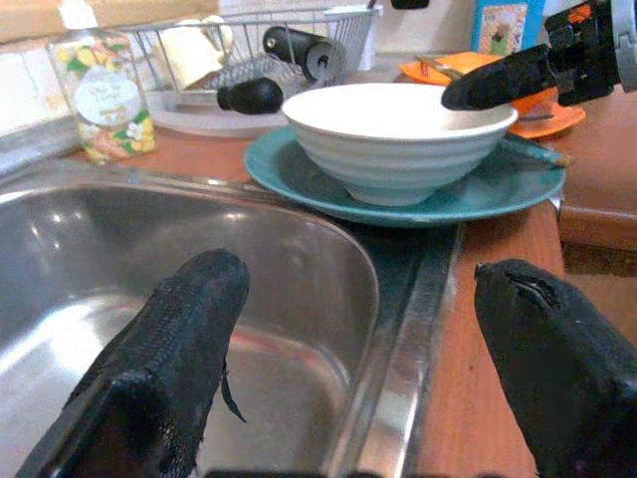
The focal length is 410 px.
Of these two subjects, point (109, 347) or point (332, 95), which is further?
point (332, 95)

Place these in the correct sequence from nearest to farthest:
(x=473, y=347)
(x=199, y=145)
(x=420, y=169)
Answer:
(x=473, y=347) < (x=420, y=169) < (x=199, y=145)

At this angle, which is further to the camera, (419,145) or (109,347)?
(419,145)

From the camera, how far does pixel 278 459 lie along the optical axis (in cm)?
30.4

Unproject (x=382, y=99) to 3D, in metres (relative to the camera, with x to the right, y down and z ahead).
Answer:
(0.053, -0.123, 0.351)

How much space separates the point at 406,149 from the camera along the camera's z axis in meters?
0.226

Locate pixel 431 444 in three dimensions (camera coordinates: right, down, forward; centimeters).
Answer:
(4.2, 7.9, 15.5)

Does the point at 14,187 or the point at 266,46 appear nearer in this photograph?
the point at 14,187

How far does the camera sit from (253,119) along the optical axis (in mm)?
472

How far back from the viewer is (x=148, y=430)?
60 millimetres

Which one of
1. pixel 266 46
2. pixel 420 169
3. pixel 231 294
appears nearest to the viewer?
pixel 231 294

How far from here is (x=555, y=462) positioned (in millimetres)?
69

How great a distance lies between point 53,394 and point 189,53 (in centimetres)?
42.5

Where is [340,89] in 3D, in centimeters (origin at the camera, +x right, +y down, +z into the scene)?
(1.6, -12.9, 34.3)

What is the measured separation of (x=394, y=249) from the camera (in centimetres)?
26.0

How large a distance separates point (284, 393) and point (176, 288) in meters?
0.297

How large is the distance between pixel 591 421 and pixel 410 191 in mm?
211

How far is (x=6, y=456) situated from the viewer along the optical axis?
320mm

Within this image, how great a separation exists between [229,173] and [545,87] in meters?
0.277

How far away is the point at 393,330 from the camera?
0.670 feet

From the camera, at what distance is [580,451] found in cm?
6.4

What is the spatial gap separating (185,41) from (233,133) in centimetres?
15.9

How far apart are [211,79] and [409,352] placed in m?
0.497
